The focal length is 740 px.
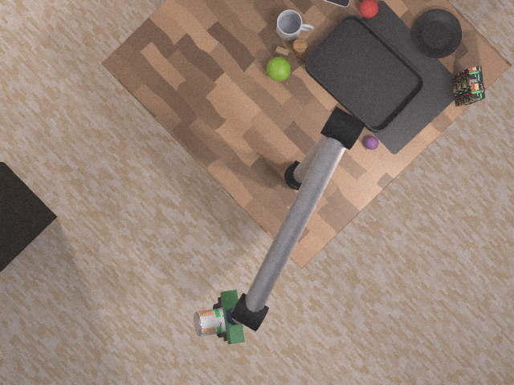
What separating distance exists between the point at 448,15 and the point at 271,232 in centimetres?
83.6

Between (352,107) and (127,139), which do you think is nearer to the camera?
(352,107)

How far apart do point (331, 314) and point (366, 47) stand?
1111 mm

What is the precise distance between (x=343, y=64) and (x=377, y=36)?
0.127m

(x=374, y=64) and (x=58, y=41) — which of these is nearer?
(x=374, y=64)

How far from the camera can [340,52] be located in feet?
7.280

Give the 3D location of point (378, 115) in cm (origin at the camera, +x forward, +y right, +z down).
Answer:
(222.0, 36.4, -23.2)

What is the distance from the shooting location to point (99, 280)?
2862mm

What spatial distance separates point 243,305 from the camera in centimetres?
166.5

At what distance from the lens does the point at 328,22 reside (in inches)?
87.51

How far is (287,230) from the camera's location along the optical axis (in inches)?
61.98

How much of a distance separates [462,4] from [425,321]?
1.231 m

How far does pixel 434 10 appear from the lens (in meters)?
2.207

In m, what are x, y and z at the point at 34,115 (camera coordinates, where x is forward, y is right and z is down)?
(2.858, -0.859, -0.296)

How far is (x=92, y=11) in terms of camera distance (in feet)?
9.368

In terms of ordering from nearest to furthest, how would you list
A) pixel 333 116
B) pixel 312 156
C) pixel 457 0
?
pixel 333 116 → pixel 312 156 → pixel 457 0

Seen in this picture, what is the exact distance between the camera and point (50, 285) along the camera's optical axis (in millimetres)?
2862

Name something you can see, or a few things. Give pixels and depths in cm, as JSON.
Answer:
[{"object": "box", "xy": [468, 87], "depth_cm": 206.9}, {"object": "tray", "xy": [364, 73], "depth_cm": 221.9}]
